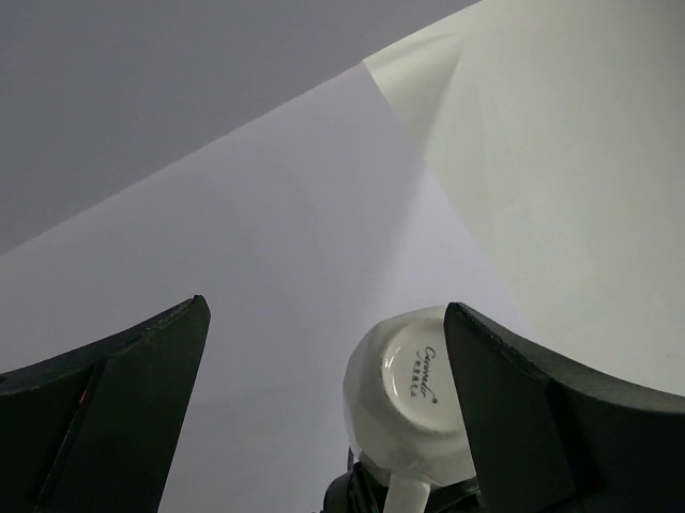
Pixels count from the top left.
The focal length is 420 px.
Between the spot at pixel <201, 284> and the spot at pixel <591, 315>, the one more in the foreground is the spot at pixel <201, 284>.
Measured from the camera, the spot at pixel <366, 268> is 76.3 centimetres away.
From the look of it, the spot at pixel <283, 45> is 63.0 centimetres from the camera.
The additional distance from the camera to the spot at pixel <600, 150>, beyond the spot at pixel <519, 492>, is 88.6 centimetres.
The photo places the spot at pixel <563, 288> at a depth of 90.3 centimetres.
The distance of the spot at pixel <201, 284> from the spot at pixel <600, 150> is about 93.6 centimetres.
